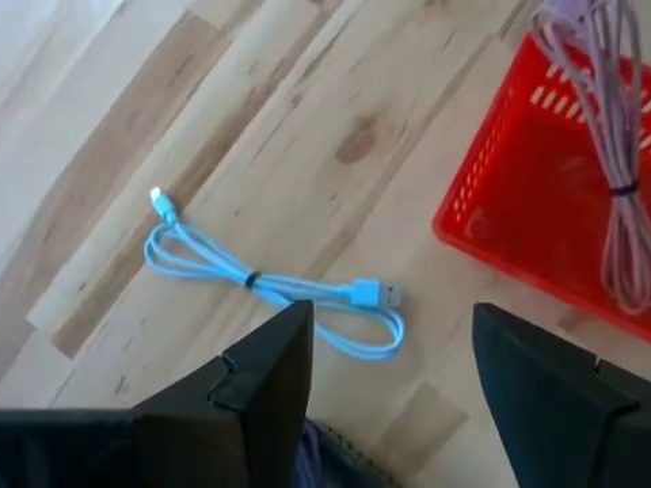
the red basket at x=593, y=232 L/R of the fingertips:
right
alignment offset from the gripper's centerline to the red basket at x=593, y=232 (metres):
right: 0.129, down: 0.022
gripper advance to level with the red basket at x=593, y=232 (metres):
0.144
